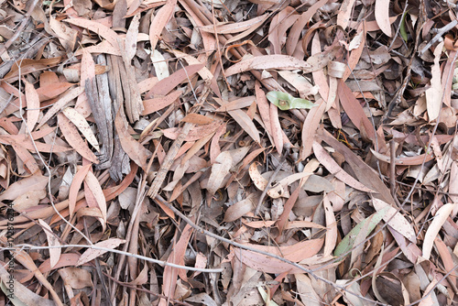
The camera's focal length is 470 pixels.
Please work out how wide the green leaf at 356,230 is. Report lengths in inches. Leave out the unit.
0.8

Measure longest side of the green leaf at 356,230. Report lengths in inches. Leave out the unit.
4.1

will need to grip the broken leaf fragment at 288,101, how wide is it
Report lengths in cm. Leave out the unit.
2.5

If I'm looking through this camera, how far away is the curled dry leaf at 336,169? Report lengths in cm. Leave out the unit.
69.6

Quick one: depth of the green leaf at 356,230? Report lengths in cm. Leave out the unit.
67.6

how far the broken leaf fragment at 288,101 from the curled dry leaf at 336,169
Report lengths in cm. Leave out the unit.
12.5

